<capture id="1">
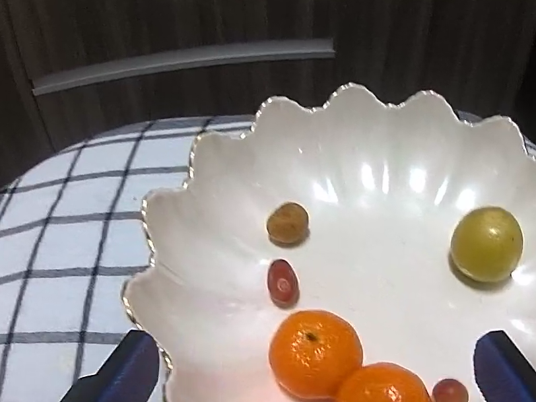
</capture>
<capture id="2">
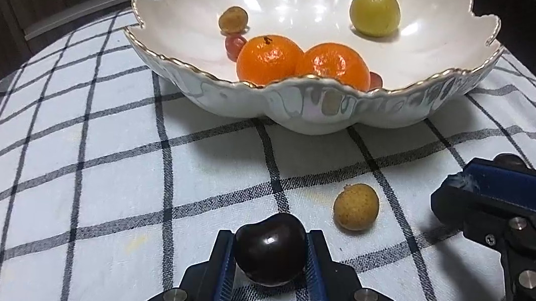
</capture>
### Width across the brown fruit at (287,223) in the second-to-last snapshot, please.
2.8 centimeters

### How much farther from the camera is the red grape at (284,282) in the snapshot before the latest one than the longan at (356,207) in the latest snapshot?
9.6 centimeters

